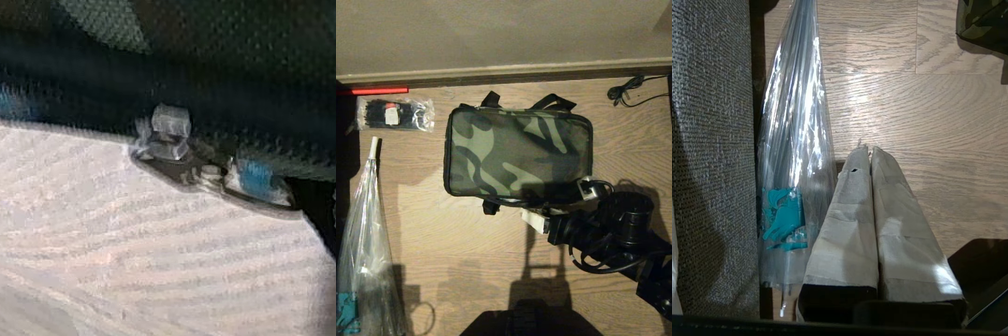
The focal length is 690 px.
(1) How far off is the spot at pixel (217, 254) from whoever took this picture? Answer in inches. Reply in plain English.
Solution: The spot at pixel (217, 254) lies at roughly 12.3 inches from the camera.
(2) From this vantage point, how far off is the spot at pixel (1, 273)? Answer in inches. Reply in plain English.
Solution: The spot at pixel (1, 273) appears at a camera distance of 16.0 inches.
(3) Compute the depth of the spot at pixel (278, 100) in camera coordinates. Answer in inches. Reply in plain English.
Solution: By my estimate, the spot at pixel (278, 100) is 3.8 inches from the camera.
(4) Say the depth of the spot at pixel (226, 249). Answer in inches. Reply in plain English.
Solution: From the lens, the spot at pixel (226, 249) is about 12.2 inches away.
